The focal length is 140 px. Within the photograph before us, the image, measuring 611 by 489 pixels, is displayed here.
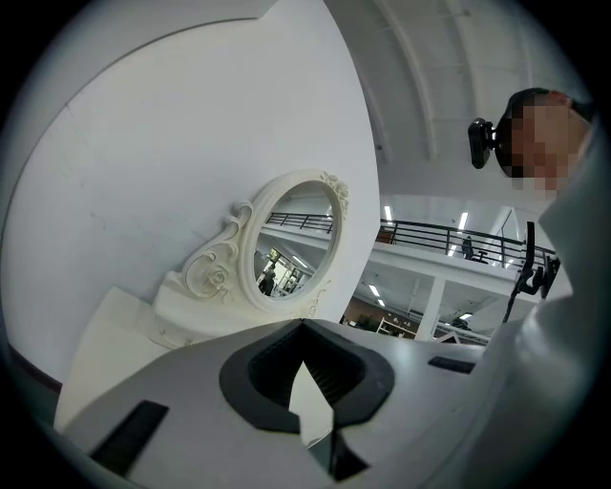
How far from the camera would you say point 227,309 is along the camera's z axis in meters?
0.421

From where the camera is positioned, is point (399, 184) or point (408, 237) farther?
point (399, 184)

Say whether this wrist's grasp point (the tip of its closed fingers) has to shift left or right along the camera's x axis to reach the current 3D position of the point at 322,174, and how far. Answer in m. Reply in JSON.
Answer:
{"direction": "right", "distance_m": 0.067}

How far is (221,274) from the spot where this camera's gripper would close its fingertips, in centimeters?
36.5

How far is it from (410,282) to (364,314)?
3392 mm

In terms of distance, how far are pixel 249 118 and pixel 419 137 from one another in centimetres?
504.2

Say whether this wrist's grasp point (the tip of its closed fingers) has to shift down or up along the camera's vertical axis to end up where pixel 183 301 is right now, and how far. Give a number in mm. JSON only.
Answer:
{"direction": "down", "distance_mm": 95}

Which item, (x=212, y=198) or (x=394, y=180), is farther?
(x=394, y=180)

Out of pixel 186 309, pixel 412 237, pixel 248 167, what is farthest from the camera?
pixel 412 237

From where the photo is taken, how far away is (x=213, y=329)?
0.281 m

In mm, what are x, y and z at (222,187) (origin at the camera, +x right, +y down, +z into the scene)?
(-252, -177, 392)

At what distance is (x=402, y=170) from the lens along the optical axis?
3.860 meters

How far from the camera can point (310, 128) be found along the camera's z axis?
57.1 cm

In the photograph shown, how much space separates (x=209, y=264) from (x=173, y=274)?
0.107 metres

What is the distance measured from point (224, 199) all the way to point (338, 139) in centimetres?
72.7

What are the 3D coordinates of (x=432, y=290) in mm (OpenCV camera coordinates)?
(2380, 854, 2098)

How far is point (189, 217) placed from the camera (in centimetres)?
34.4

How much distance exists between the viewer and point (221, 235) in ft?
1.283

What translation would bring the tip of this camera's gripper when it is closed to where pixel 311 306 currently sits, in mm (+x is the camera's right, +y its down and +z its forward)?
(28, 276, 631)

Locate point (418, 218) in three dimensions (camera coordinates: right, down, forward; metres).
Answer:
(4.232, -1.000, 4.521)

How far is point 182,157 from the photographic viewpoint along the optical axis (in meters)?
0.292

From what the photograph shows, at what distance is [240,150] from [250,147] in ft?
0.132

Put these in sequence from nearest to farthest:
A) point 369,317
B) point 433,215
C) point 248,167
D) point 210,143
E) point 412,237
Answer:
1. point 210,143
2. point 248,167
3. point 412,237
4. point 433,215
5. point 369,317

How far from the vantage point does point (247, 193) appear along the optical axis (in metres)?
0.450

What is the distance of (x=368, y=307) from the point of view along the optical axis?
583.5 cm

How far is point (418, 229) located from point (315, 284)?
12.194 ft

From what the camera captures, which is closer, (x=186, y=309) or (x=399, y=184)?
(x=186, y=309)
